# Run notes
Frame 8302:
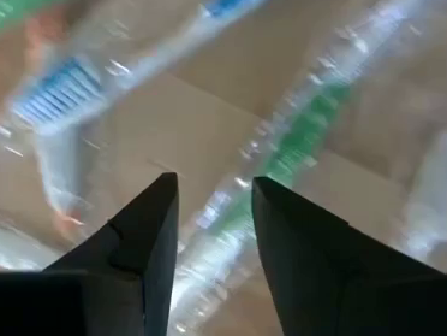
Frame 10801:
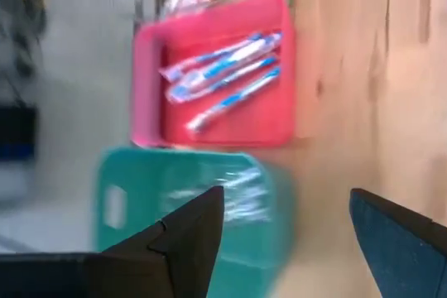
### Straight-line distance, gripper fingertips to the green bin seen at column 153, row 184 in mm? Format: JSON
{"estimate_mm": 390}

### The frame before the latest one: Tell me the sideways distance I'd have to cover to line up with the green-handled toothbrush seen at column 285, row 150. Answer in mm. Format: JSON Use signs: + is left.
{"left_mm": -21}

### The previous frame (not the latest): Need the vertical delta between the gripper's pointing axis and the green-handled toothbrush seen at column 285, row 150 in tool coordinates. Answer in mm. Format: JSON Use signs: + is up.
{"up_mm": 8}

